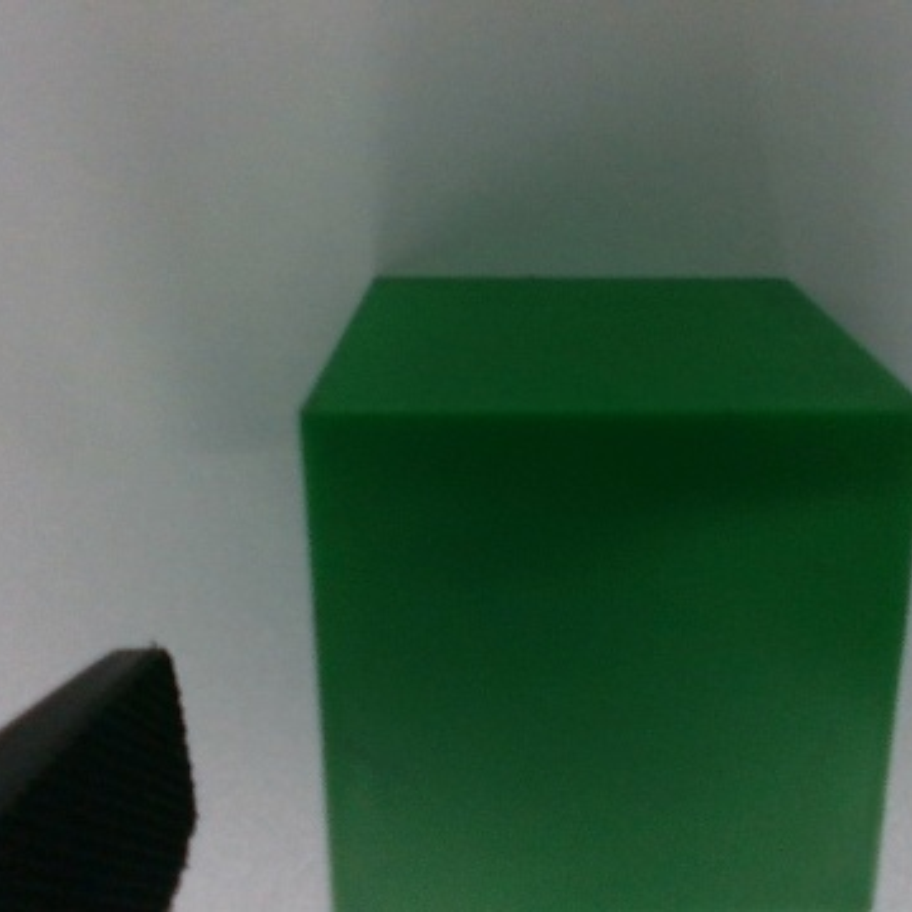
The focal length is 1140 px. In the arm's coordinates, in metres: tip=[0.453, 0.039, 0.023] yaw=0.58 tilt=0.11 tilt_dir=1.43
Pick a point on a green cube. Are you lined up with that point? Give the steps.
Green cube: pixel (616, 634)
Where the gripper would land: (597, 731)
Error right in the picture ≈ 0.003 m
Error up in the picture ≈ 0.011 m
Picture right, in the arm's axes = (cos(yaw), sin(yaw)) = (cos(0.58), sin(0.58)) = (0.836, 0.548)
Picture up, in the arm's axes = (-sin(yaw), cos(yaw)) = (-0.548, 0.836)
Move = error right × picture right + error up × picture up = 0.003 × (0.836, 0.548) + 0.011 × (-0.548, 0.836) = (-0.004, 0.011) m
Goal = tip + move = (0.453, 0.039) + (-0.004, 0.011) = (0.449, 0.050) m
Distance to move = √((-0.004)² + 0.011²) = 0.012 m
Lined up (within 0.02 m)? 0.012 < 0.02, so yes
